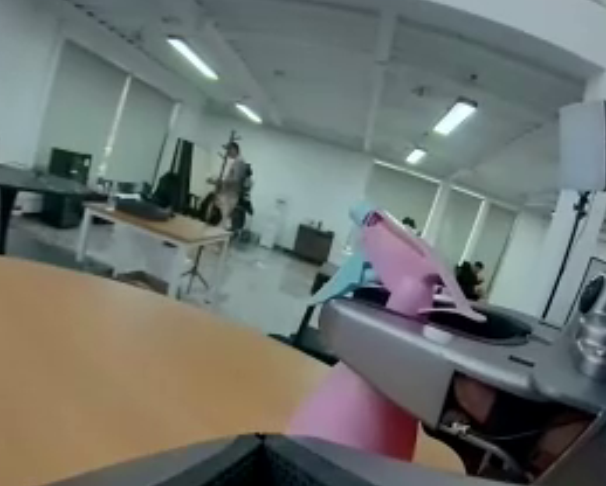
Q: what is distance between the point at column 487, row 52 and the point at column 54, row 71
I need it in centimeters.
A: 242.3 centimeters.
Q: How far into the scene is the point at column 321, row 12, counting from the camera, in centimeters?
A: 145.4 centimeters.
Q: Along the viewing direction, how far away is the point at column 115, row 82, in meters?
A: 2.506 meters.
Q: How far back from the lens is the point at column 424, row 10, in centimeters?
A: 107.1 centimeters.
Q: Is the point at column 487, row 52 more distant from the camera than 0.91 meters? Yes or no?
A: Yes.
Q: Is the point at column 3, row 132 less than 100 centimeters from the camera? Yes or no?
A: No.
